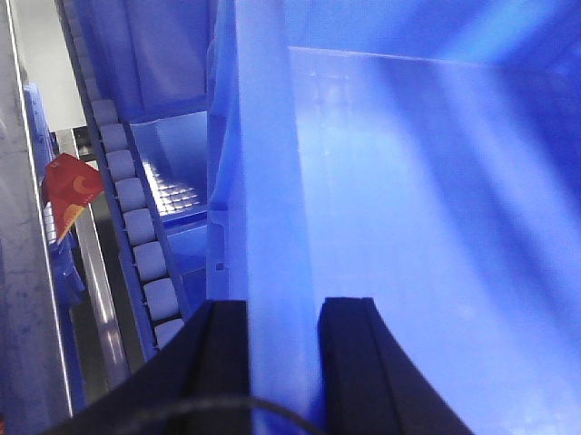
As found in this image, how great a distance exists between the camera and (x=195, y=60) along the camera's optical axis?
440 millimetres

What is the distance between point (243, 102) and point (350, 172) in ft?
0.65

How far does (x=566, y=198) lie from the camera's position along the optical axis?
1.161 feet

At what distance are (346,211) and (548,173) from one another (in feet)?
0.58

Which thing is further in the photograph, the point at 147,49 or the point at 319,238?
the point at 147,49

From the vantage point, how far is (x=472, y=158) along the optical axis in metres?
0.33

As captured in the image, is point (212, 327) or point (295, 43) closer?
point (212, 327)

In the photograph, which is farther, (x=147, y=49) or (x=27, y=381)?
(x=147, y=49)

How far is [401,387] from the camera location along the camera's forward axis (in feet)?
0.25

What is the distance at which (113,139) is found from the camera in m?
0.48

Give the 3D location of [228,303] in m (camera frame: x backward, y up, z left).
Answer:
(-0.103, -0.024, 0.012)

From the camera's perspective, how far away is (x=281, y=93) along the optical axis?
117mm

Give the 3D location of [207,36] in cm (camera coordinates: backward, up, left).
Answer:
(-42.1, 15.0, 6.7)

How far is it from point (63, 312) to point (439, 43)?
33.7 centimetres

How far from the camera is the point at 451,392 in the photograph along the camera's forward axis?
9.60 inches

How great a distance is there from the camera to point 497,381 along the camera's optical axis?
0.26 meters

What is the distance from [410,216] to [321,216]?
0.212ft
